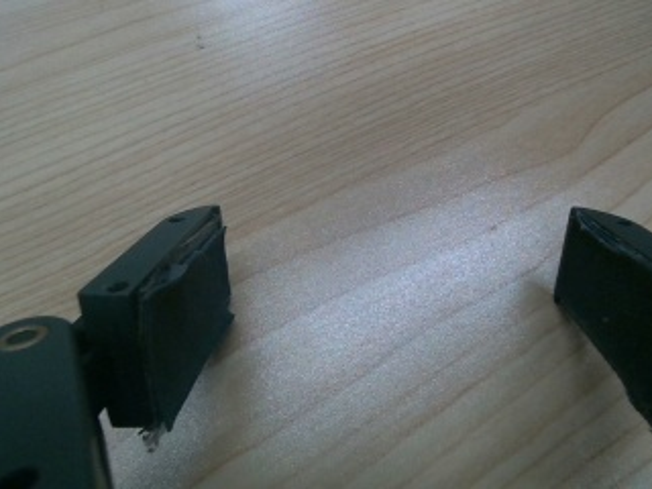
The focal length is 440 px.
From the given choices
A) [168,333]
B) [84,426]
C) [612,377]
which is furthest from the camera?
[612,377]

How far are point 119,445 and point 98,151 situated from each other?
77 millimetres

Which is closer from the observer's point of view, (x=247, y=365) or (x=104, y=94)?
(x=247, y=365)

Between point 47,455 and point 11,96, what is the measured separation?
12.6 cm

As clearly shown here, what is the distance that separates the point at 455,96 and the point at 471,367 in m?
0.078

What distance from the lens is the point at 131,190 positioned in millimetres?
121

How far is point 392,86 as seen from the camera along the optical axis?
5.16 inches

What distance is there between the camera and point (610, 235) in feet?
0.251

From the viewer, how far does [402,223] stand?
11.3cm

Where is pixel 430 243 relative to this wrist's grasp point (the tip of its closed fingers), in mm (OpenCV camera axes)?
(12, 4, 3)

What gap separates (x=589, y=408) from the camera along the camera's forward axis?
0.092 meters

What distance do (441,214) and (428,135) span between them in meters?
0.025

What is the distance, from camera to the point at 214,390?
0.323ft

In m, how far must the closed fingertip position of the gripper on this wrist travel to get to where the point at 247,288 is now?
0.036

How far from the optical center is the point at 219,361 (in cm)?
10.1

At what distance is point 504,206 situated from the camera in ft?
0.369

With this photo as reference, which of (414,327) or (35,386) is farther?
(414,327)

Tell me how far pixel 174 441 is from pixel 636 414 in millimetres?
100

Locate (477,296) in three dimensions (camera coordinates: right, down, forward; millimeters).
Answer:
(37, 12, 103)

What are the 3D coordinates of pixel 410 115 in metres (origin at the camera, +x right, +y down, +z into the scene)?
(0.025, -0.037, 0.126)

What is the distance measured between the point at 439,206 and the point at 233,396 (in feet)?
0.221

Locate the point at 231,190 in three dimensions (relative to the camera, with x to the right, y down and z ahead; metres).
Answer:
(-0.025, -0.014, 0.119)

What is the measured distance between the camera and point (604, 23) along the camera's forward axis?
0.452 ft

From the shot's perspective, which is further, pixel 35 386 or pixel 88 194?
pixel 88 194

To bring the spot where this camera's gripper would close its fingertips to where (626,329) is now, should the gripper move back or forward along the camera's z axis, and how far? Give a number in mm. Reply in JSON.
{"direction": "back", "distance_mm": 35}

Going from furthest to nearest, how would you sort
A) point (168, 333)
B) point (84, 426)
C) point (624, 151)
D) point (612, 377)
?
point (624, 151)
point (612, 377)
point (168, 333)
point (84, 426)

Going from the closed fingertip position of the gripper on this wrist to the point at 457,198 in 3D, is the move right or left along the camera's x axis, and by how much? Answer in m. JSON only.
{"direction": "right", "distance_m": 0.020}
